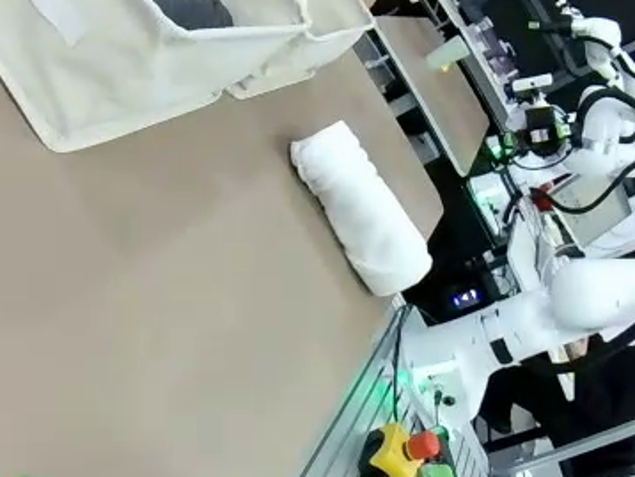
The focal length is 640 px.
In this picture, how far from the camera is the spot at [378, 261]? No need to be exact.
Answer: 29 inches
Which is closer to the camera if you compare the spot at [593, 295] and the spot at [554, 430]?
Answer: The spot at [593, 295]
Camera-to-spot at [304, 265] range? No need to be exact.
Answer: 27 inches
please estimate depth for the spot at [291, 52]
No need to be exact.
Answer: 27 inches
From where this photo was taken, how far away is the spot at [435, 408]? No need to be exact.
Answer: 43 inches
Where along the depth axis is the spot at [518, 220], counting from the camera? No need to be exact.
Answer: 97 inches
